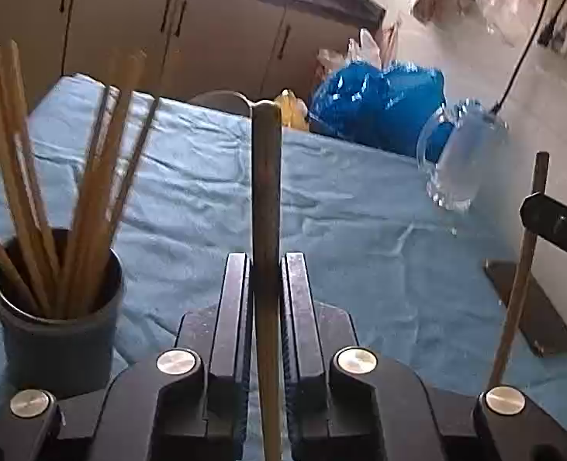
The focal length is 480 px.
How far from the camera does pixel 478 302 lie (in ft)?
1.776

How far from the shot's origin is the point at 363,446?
76 mm

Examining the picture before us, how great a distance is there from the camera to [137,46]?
4.951ft

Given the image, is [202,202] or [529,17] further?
[529,17]

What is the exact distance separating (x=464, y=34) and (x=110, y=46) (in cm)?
116.7

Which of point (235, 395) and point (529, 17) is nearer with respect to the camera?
point (235, 395)

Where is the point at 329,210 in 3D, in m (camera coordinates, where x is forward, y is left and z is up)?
(0.604, -0.058, 0.025)

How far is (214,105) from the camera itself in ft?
3.466

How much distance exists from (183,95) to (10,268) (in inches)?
59.38

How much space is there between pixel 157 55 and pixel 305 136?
1.020m

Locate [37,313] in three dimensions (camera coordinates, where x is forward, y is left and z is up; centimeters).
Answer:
(27.3, 15.4, -5.9)

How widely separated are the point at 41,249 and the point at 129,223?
0.625ft

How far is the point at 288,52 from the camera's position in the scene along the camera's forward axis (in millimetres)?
1587

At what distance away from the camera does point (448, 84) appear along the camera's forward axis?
3.631ft

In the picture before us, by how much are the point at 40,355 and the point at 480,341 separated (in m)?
0.429

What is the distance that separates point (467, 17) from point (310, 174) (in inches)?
27.93

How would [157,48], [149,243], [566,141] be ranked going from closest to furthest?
[149,243] < [566,141] < [157,48]

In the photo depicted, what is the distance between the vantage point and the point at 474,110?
2.207ft

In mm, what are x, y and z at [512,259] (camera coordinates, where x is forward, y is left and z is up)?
(646, -335, -54)

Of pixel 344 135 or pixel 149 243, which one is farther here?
pixel 344 135

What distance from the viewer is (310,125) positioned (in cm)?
110.7

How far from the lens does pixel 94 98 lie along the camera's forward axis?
2.075 ft

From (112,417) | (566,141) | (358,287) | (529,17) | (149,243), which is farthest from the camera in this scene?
(529,17)
